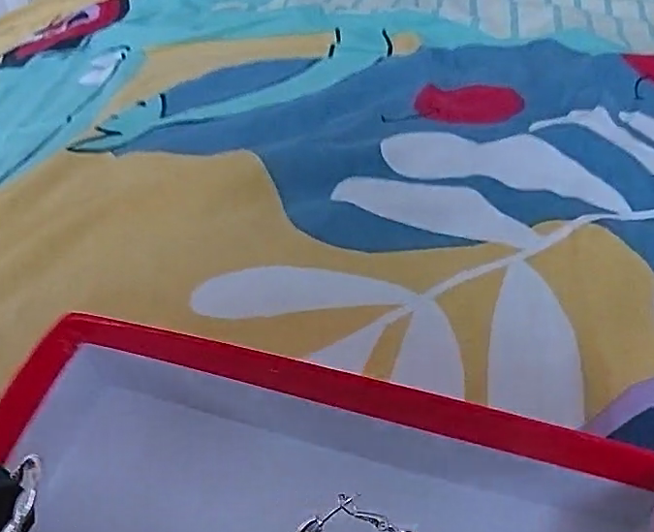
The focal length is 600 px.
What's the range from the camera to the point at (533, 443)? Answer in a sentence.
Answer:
The range from the camera to the point at (533, 443) is 141 millimeters.
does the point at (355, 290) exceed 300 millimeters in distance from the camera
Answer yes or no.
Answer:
no
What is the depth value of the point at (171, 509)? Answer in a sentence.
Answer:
From the viewpoint of this photo, the point at (171, 509) is 179 millimeters away.
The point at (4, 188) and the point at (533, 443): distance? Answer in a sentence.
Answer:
Between the point at (4, 188) and the point at (533, 443), the distance is 385 millimeters.
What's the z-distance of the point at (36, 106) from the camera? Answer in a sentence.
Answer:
The camera sees the point at (36, 106) at a depth of 494 millimeters.
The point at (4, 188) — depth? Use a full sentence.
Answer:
The camera's distance to the point at (4, 188) comes out to 379 millimeters.
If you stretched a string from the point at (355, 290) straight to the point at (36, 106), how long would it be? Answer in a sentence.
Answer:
The segment joining the point at (355, 290) and the point at (36, 106) has a length of 419 millimeters.
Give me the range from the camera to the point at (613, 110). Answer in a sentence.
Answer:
From where the picture was taken, the point at (613, 110) is about 303 millimeters away.
